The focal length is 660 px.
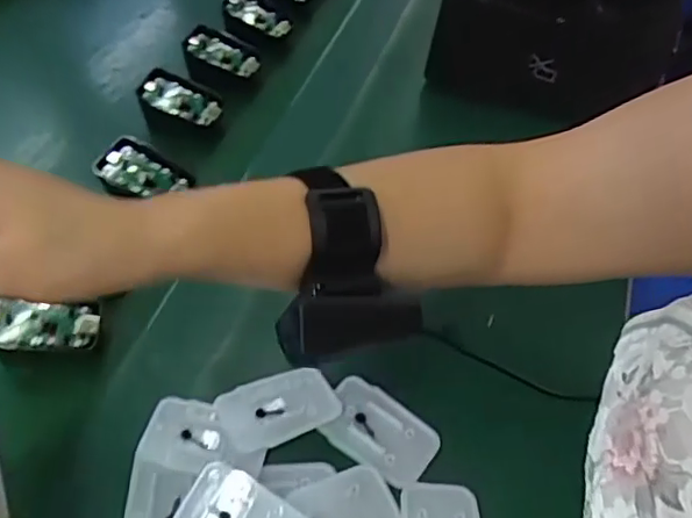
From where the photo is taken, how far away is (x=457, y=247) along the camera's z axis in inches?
13.24

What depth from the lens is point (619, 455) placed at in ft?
0.791

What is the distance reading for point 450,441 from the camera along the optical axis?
437 mm

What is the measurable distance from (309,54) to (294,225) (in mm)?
417

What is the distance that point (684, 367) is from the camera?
0.743ft

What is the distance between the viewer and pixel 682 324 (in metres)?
0.235

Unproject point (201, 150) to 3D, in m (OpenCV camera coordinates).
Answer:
(-0.122, -0.092, 0.554)

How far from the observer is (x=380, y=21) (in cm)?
70.2

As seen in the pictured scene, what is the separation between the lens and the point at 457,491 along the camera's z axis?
0.374m

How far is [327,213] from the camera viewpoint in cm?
31.6

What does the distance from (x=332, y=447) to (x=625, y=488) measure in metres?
0.184

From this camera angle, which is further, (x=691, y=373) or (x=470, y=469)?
(x=470, y=469)

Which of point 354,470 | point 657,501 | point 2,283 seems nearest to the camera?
point 657,501

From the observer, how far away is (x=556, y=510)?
17.02 inches

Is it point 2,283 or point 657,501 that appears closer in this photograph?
point 657,501

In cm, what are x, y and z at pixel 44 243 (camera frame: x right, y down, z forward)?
(-11.9, -0.6, 25.6)

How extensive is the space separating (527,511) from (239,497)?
19.6cm

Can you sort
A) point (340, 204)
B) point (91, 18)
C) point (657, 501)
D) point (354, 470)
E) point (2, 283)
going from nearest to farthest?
point (657, 501) < point (2, 283) < point (340, 204) < point (354, 470) < point (91, 18)

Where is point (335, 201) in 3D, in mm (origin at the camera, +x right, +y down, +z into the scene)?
(-5, -28, 317)

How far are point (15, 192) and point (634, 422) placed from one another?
9.84 inches

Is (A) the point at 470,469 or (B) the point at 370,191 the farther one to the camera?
(A) the point at 470,469

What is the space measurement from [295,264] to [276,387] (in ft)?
0.367

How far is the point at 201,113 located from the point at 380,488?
13.03 inches
